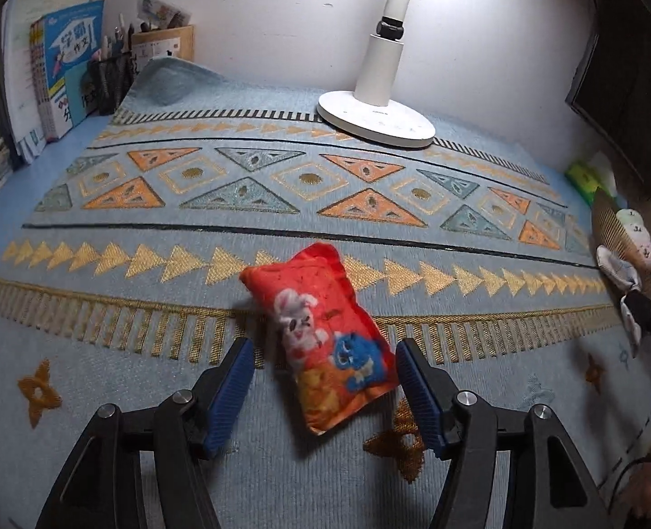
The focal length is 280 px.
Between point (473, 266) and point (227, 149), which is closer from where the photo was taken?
point (473, 266)

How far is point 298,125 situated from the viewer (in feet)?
0.90

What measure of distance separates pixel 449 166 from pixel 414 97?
0.18 m

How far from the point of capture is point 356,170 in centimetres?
23.2

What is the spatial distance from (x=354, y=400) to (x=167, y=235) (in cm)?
14.4

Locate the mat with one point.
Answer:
[147, 489]

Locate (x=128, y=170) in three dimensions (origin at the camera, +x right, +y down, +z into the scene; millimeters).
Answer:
(-174, -85, 191)

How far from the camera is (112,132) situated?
232 mm

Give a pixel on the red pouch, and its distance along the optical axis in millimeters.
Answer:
[320,335], 104 millimeters

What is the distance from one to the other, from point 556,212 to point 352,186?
1.058ft

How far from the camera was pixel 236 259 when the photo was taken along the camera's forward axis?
15.2 cm

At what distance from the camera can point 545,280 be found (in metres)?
0.19

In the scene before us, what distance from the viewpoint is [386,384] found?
0.353 ft

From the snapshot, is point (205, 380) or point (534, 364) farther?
point (534, 364)

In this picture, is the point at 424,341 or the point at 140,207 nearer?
the point at 424,341

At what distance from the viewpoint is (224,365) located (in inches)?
3.52

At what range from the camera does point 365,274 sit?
6.34 inches

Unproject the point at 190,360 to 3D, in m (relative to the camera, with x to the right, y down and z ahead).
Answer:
(-0.062, 0.044, 0.112)

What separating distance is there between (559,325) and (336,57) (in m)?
0.42
